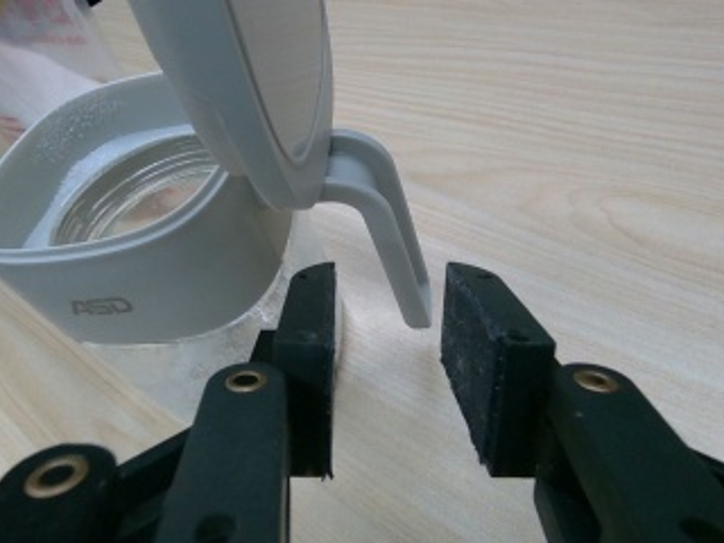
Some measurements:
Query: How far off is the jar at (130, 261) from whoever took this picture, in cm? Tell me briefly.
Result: Seen from the camera, the jar at (130, 261) lies at a depth of 10.5 cm.
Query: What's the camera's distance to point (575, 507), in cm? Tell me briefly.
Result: The estimated depth of point (575, 507) from the camera is 6.8 cm.
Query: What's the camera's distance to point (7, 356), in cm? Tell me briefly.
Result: The z-distance from the camera to point (7, 356) is 23.1 cm.
